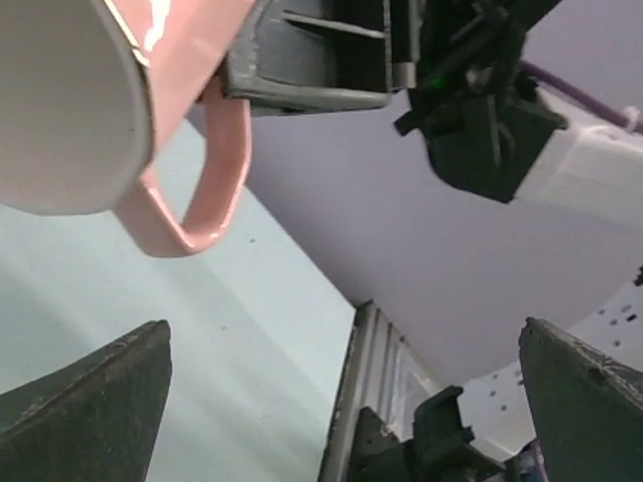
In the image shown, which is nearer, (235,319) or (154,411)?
(154,411)

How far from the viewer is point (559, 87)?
356 mm

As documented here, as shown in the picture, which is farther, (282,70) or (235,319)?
(235,319)

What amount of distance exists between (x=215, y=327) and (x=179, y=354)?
2.41 inches

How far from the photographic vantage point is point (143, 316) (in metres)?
0.493

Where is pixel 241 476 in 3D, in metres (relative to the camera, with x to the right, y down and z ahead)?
(-0.065, 0.192, 0.482)

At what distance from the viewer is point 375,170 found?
0.780m

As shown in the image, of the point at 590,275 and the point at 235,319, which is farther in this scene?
the point at 590,275

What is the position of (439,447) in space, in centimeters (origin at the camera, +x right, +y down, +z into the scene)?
(10.7, 18.6, 52.5)

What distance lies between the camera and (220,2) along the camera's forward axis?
0.109m

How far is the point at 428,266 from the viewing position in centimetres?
82.8

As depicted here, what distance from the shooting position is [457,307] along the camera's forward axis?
33.41 inches

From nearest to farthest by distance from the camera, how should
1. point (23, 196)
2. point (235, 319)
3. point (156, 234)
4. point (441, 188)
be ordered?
point (23, 196)
point (156, 234)
point (235, 319)
point (441, 188)

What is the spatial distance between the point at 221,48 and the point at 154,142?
0.025 m

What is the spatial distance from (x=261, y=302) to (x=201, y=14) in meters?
0.548

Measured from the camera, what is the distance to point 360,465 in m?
0.586

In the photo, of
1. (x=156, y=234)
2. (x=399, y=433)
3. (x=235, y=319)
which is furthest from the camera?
(x=399, y=433)

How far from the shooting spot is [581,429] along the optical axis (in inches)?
4.13

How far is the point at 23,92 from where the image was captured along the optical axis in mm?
105

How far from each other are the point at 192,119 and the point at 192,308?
295 mm

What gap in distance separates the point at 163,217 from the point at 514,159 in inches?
9.62

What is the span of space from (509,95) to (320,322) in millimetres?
454

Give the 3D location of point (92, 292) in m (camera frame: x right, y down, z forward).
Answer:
(-0.175, 0.039, 0.463)
